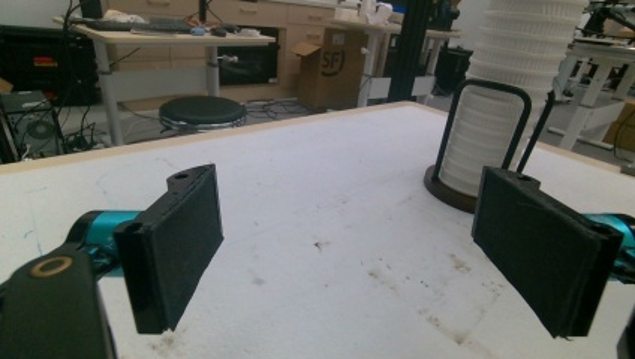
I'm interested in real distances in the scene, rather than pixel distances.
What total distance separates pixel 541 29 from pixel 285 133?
0.32 meters

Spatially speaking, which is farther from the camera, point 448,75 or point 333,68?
point 448,75

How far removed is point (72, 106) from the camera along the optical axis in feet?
7.22

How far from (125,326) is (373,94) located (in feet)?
7.63

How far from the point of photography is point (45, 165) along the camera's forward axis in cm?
33.5

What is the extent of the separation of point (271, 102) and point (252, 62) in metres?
0.36

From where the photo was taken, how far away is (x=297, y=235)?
0.904ft

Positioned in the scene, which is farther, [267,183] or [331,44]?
[331,44]

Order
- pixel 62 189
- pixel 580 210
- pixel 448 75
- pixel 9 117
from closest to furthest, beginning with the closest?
pixel 62 189 → pixel 580 210 → pixel 9 117 → pixel 448 75

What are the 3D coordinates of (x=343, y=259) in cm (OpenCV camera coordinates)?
(2.0, 6.3, 25.5)

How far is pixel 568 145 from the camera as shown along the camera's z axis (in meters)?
2.36

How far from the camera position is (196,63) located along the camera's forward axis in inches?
84.23

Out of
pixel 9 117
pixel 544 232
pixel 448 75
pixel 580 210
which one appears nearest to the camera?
pixel 544 232

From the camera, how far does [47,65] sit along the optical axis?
7.009ft

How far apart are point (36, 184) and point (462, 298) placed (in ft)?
1.25

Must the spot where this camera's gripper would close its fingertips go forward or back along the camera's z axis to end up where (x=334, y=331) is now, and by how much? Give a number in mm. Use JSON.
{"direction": "forward", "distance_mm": 84}

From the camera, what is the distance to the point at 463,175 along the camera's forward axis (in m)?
0.34

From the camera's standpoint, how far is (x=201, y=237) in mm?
90

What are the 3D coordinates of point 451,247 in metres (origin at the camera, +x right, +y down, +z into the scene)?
(0.116, 0.059, 0.281)

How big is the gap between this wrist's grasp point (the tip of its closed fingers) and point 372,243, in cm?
17.4

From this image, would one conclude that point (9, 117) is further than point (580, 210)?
Yes

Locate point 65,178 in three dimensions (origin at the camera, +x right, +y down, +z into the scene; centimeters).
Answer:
(-24.8, -0.1, 31.6)

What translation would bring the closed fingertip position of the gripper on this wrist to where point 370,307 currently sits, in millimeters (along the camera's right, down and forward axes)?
(26, 78, 103)

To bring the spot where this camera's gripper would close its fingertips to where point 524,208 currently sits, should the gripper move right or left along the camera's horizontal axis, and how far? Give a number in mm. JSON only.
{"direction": "right", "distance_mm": 42}

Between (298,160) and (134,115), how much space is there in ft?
7.33

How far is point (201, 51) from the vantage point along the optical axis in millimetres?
2128

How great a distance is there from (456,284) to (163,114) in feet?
3.78
